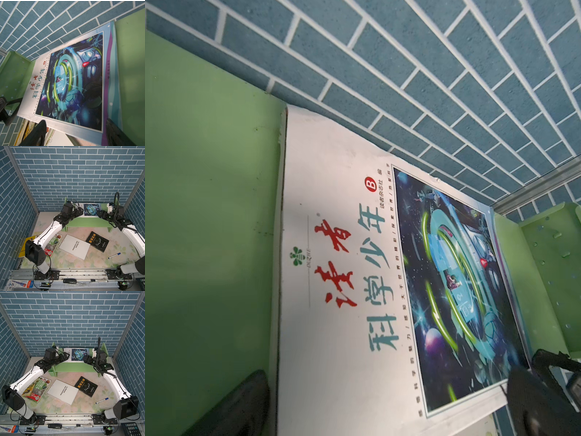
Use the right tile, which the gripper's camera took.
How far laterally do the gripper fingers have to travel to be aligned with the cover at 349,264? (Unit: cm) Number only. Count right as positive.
-2.0

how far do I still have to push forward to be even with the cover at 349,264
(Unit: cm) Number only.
5.7

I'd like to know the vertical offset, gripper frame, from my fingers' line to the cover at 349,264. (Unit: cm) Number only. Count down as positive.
-1.3

